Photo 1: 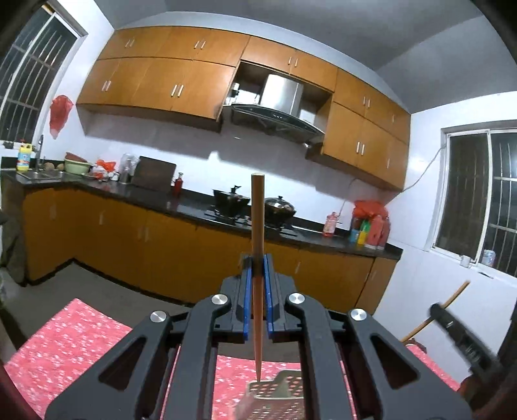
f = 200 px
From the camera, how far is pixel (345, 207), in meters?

2.08 m or so.

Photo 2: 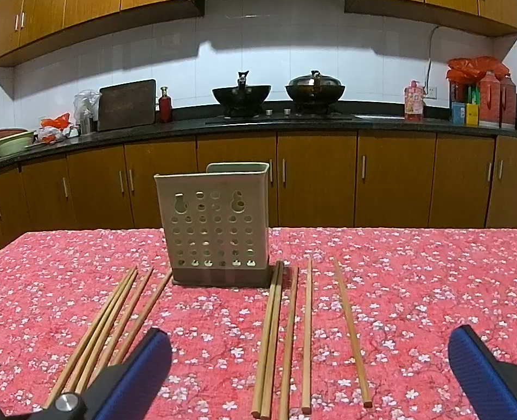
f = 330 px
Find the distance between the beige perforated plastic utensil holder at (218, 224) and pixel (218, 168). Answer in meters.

Around 0.08 m.

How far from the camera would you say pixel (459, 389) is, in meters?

Around 0.21 m.

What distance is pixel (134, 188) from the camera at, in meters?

Pixel (134, 188) sits about 1.61 m away.

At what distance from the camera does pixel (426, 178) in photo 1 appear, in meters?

1.47 m.

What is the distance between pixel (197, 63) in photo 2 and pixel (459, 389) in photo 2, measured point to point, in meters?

Approximately 2.13 m.

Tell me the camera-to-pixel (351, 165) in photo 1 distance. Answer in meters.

Depth: 1.65 m.

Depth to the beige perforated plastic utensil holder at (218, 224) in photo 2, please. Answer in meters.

Estimated at 0.39 m.

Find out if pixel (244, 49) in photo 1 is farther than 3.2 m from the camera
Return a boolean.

false

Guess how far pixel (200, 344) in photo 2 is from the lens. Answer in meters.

0.31 m from the camera.

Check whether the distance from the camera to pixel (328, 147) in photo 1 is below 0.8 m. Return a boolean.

false

